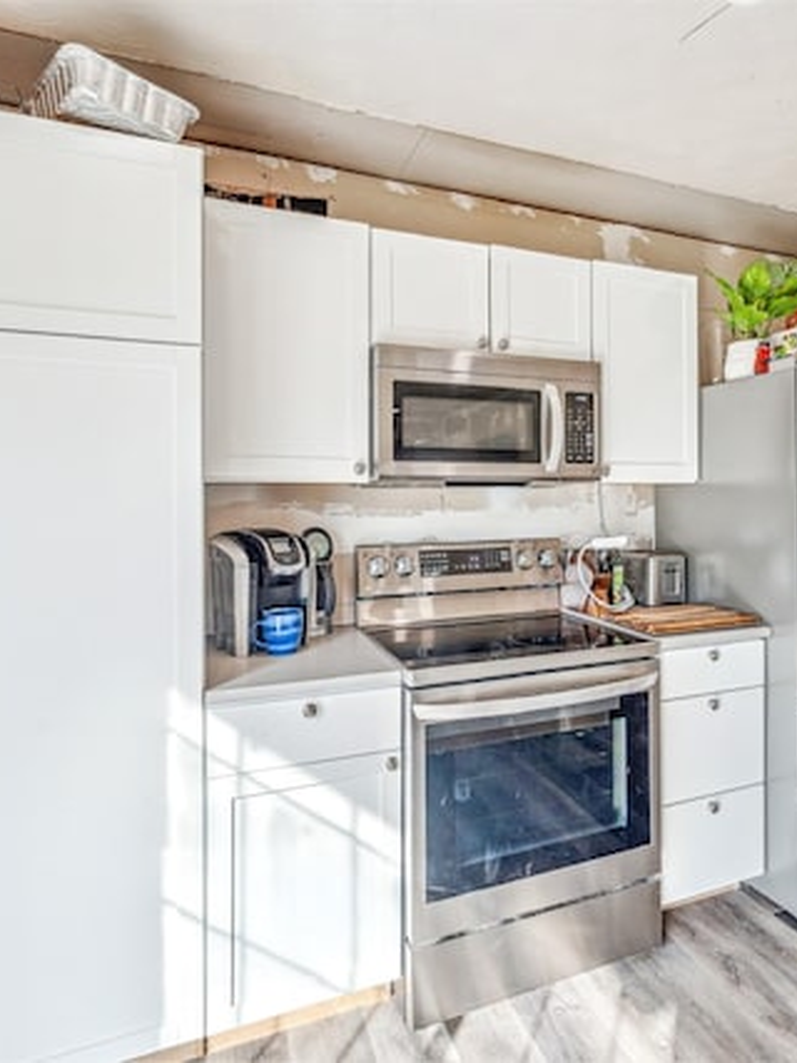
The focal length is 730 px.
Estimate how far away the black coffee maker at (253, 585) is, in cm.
203.5
